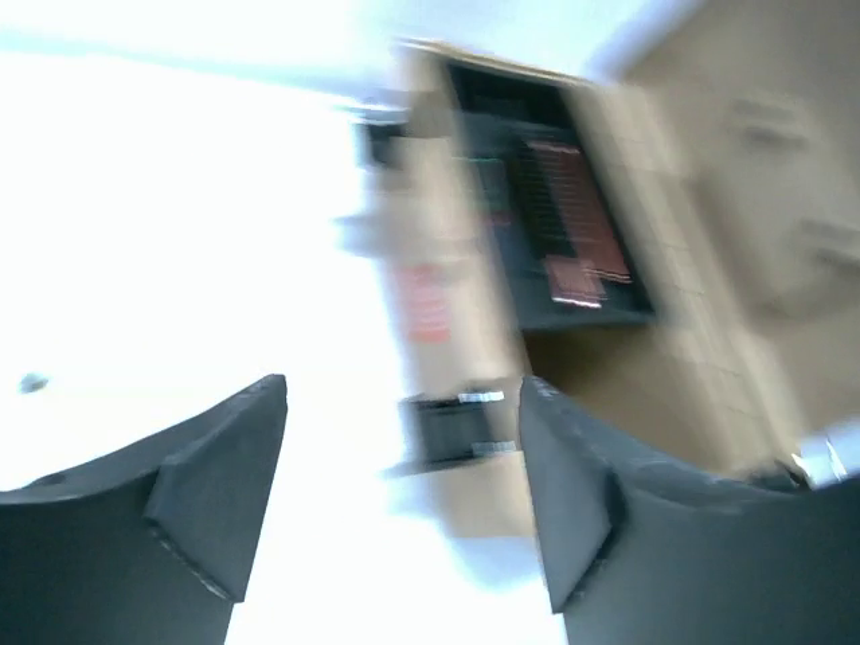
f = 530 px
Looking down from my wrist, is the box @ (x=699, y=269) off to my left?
No
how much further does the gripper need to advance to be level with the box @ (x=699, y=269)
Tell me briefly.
Depth-wise, along the approach, the box @ (x=699, y=269) lies in front of the fingers by 0.274 meters.
